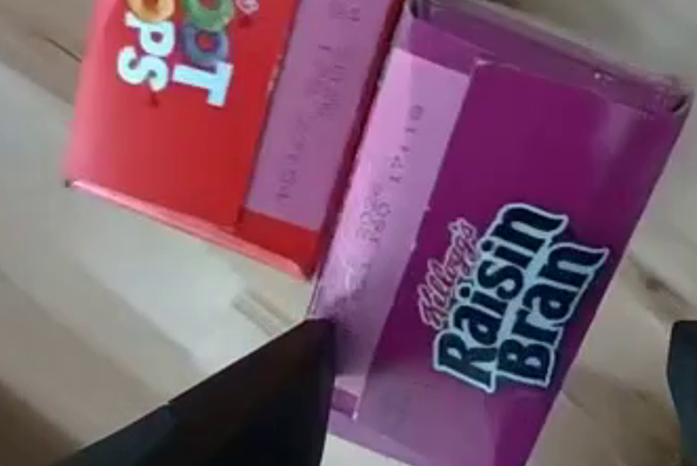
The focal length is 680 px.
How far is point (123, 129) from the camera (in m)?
0.102
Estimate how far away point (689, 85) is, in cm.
20.6
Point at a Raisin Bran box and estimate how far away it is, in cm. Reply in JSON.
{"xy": [521, 133], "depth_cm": 8.8}
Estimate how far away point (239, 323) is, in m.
0.251
